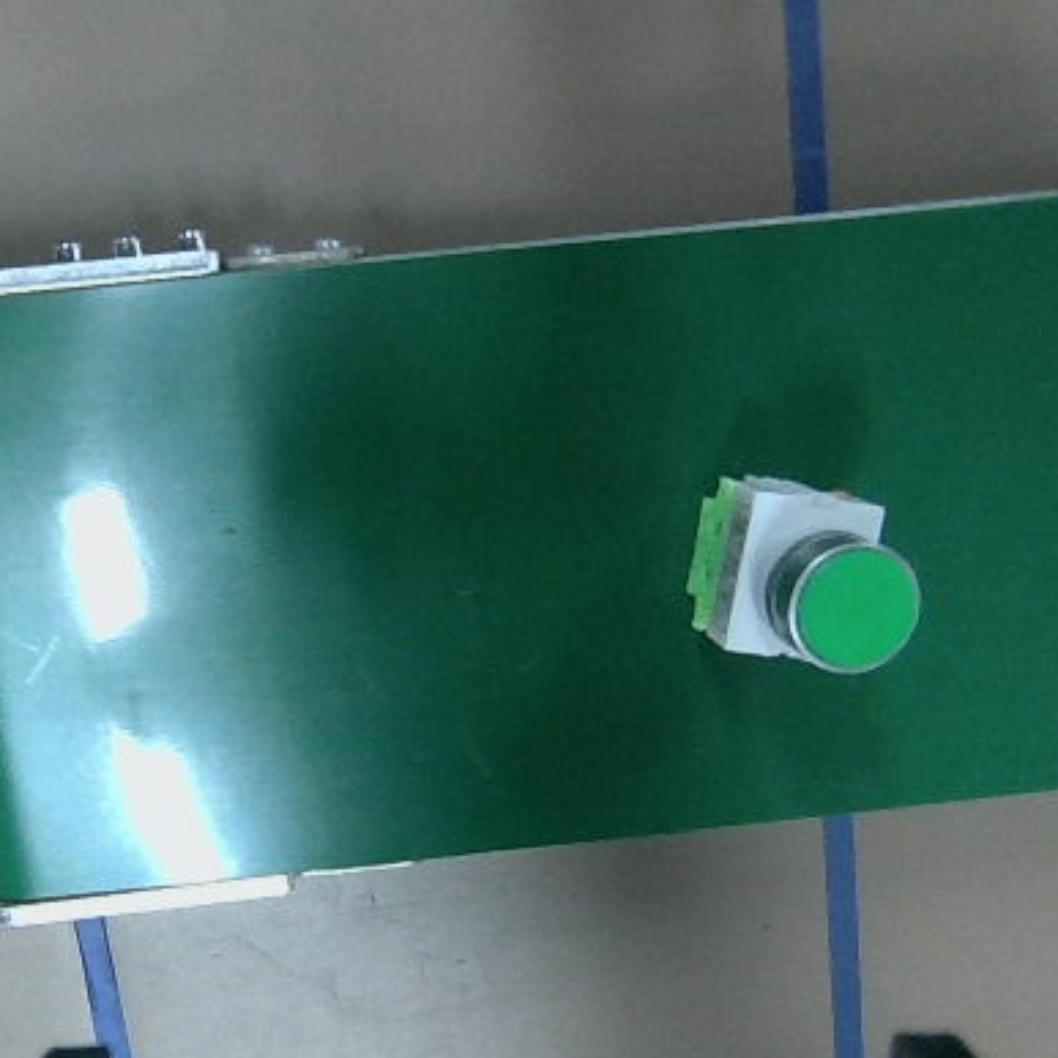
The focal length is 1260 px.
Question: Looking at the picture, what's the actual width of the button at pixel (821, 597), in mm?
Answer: 27 millimetres, roughly.

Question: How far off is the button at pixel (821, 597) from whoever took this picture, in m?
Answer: Close to 0.262 metres.

